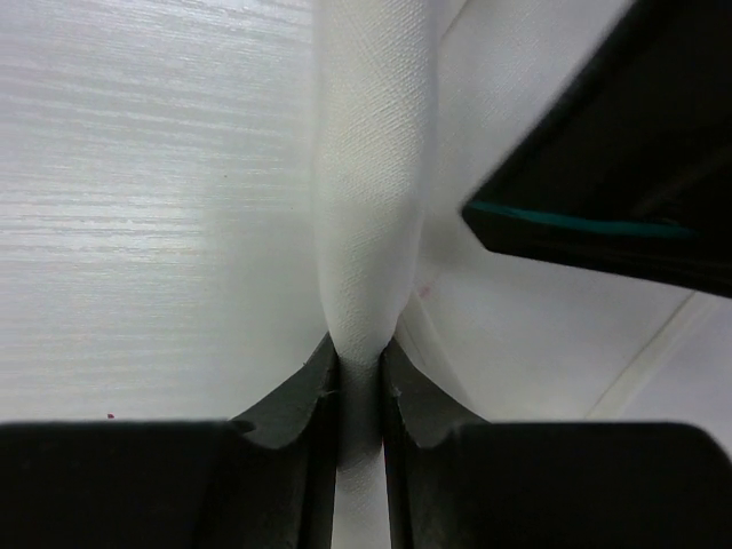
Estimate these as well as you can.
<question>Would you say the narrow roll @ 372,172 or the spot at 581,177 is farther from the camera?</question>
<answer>Probably the narrow roll @ 372,172.</answer>
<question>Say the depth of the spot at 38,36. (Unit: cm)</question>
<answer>Somewhere near 11.1 centimeters.</answer>
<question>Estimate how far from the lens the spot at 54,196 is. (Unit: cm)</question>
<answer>Looks like 12.3 centimeters.</answer>
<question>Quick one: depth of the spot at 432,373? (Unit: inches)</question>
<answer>Depth: 6.5 inches.</answer>
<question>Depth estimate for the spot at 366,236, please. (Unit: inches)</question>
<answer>Around 4.7 inches.</answer>
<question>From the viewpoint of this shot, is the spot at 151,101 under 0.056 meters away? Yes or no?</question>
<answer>no</answer>
